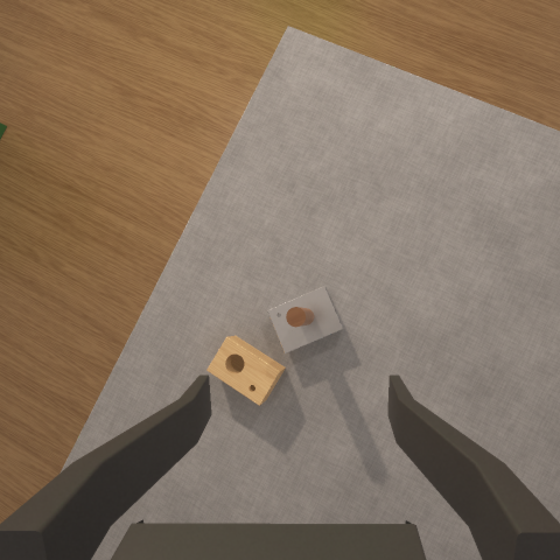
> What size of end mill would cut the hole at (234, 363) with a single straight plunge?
About 20 mm.
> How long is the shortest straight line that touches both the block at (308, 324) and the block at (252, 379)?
About 16 mm.
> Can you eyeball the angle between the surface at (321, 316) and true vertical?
About 90°.
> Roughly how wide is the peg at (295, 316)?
About 17 mm.
